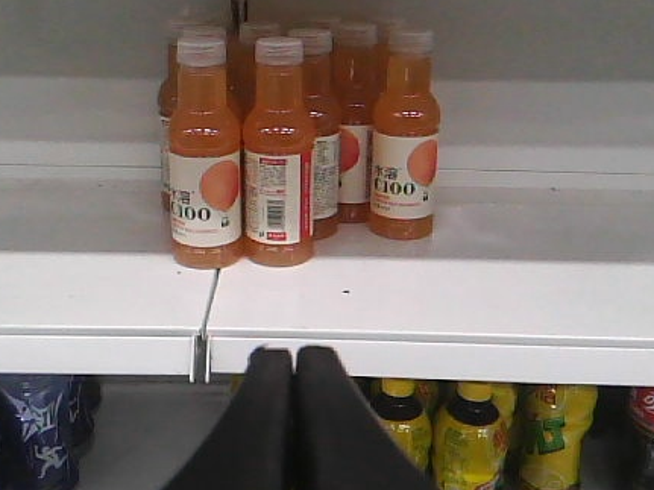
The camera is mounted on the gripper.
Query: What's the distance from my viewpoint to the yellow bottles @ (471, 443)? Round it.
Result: Approx. 0.69 m
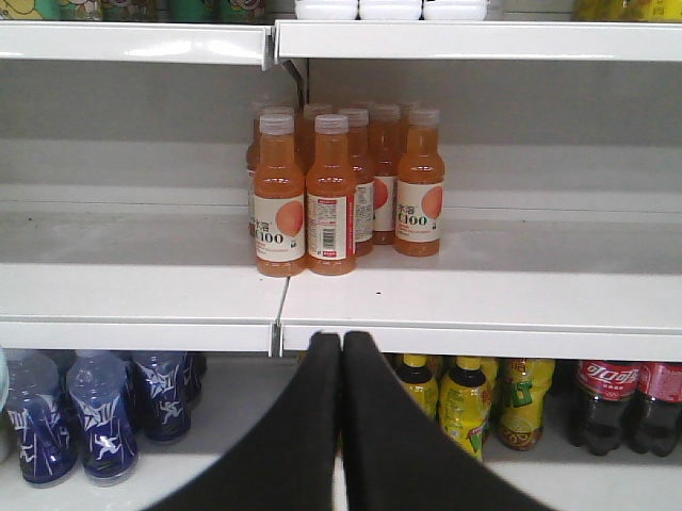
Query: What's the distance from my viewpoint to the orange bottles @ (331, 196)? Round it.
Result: Approx. 0.63 m
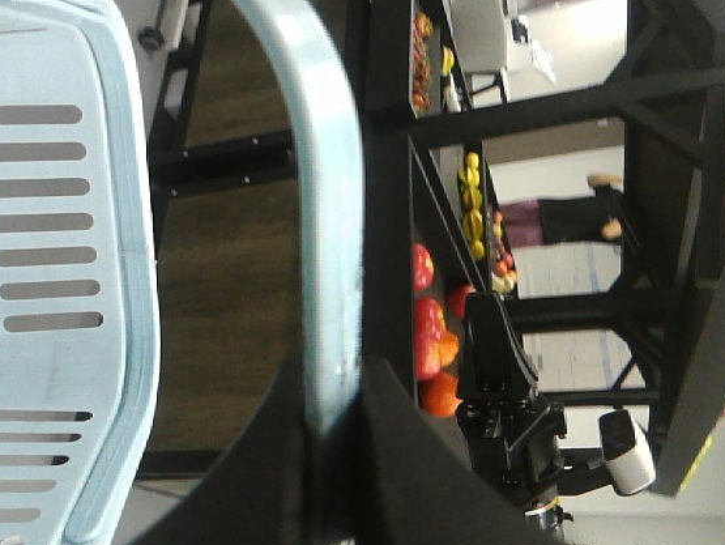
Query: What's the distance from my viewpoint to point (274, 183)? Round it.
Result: Approx. 1.45 m
